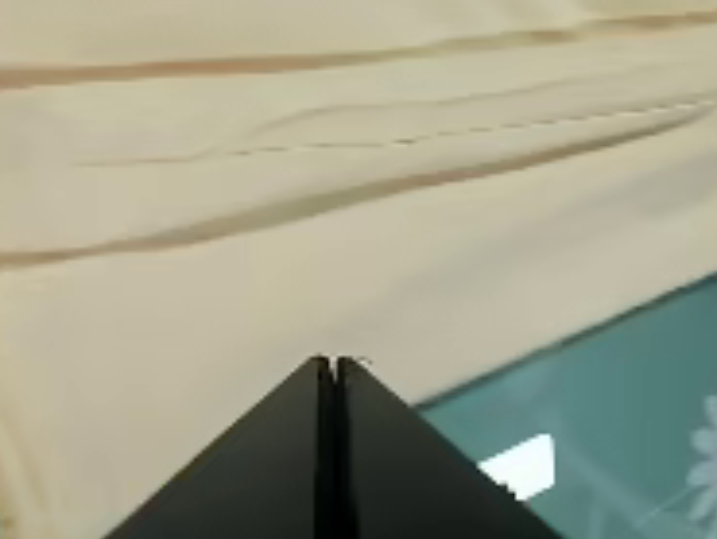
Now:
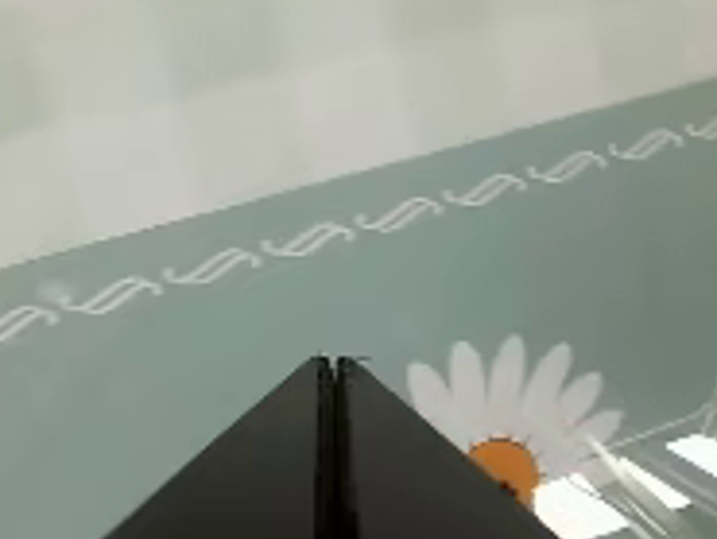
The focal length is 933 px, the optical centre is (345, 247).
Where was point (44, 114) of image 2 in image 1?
out of view
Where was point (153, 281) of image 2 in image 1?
out of view
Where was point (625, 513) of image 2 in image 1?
out of view
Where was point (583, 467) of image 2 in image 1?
out of view
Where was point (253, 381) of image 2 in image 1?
out of view
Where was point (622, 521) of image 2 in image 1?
out of view
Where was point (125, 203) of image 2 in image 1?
out of view
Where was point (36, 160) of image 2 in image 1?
out of view
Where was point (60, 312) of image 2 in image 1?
out of view
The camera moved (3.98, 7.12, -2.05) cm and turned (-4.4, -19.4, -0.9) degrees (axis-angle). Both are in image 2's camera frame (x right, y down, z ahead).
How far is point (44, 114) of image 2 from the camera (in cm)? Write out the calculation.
Match in image 1: out of view, so can't triangulate
Estimated depth ≈ 29.5 cm
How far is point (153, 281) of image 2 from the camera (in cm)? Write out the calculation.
Match in image 1: out of view, so can't triangulate
Estimated depth ≈ 31.4 cm
